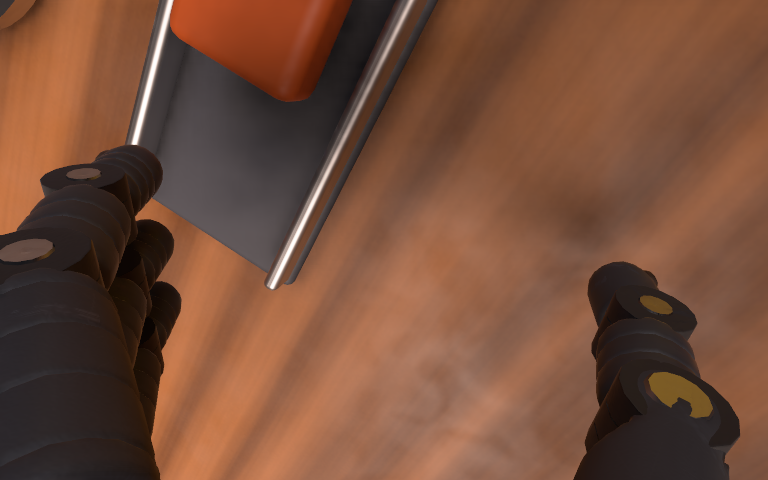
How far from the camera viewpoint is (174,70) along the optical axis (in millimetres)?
175

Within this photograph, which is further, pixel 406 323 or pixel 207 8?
pixel 406 323

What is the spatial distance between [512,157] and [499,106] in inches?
0.76

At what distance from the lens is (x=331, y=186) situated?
0.555ft

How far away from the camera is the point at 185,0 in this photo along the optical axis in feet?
0.441

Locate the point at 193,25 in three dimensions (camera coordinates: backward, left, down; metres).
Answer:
(-0.136, 0.060, -0.068)

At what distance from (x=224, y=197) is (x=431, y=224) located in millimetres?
94

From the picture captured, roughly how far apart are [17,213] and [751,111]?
34.5 centimetres

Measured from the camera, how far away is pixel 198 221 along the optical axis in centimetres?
20.2

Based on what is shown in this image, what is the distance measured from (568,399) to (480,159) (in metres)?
0.113

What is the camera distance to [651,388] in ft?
0.276

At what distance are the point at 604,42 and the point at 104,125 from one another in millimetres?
219

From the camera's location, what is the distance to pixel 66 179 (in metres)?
0.094

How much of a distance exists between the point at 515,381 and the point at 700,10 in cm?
15.2

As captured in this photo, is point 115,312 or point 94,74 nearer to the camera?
point 115,312

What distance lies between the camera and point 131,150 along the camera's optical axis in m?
0.114

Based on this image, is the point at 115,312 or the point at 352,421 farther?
the point at 352,421

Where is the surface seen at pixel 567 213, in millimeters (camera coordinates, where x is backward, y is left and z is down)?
(-164, -70, -10)

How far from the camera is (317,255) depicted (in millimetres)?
200

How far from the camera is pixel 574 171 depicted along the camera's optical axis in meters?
0.158

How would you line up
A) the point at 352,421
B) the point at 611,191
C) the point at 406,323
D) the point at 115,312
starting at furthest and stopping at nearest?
1. the point at 352,421
2. the point at 406,323
3. the point at 611,191
4. the point at 115,312

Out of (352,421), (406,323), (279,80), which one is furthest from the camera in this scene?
(352,421)

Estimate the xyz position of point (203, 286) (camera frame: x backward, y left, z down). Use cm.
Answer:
(-22.5, 9.4, 2.4)
